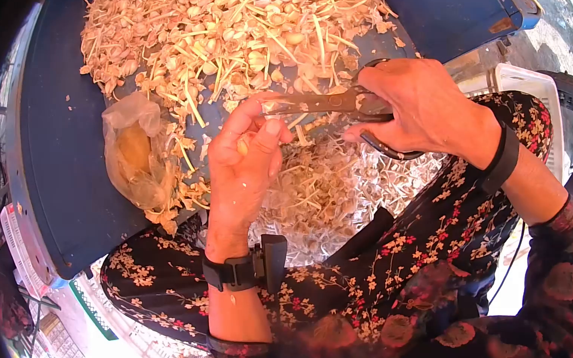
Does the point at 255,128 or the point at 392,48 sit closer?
the point at 255,128

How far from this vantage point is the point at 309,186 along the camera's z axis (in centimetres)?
47.7

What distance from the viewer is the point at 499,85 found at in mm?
307

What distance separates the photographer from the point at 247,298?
22.8cm

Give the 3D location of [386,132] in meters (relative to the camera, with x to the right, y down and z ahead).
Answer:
(0.091, -0.045, 0.197)

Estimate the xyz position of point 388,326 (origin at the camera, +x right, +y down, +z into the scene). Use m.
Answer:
(0.111, 0.169, 0.206)

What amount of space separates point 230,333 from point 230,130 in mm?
213

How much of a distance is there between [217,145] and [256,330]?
8.23 inches

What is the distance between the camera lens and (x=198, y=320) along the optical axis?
255 millimetres

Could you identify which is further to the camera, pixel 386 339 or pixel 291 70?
pixel 291 70

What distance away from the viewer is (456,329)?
0.144 metres

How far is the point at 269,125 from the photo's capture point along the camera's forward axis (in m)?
0.209

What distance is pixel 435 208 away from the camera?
0.849ft

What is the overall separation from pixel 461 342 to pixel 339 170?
398 millimetres

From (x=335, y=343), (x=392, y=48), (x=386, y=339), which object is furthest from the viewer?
(x=392, y=48)

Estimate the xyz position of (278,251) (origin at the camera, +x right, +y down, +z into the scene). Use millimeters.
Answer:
(-10, 82, 257)

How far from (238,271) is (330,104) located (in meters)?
0.185

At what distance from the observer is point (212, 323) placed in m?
0.218

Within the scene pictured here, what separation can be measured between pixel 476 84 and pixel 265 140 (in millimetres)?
545

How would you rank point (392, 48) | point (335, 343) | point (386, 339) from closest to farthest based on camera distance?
point (386, 339), point (335, 343), point (392, 48)

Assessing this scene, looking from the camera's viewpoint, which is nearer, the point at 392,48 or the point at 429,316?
the point at 429,316

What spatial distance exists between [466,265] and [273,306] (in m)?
0.276

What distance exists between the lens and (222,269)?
21.2cm
